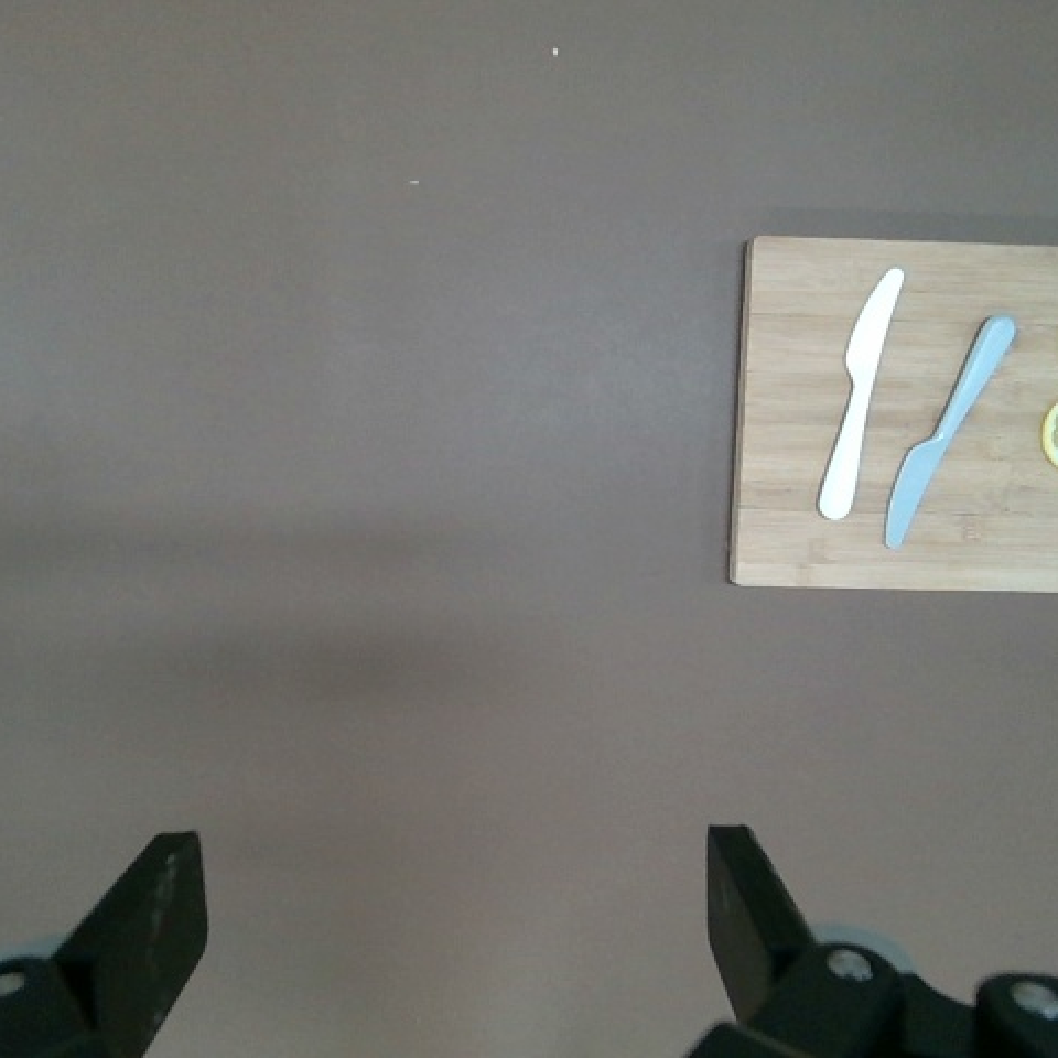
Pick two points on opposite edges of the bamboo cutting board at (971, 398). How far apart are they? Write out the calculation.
Real span ≈ 23.8 cm
Opposite edges: (964, 589), (978, 243)
Span in pixels = √((978 − 964)² + (589 − 243)²) = 346 px
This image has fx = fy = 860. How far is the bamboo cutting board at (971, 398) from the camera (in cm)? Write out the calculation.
Depth = focal length × real span ÷ span in pixels = 860 × 23.8 ÷ 346 = 59.2 cm
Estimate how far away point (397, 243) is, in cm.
57.7
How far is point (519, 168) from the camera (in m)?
0.573
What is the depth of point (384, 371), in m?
0.587
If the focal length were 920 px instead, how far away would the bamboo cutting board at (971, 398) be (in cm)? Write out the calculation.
Depth = focal length × real span ÷ span in pixels = 920 × 23.8 ÷ 346 = 63.3 cm
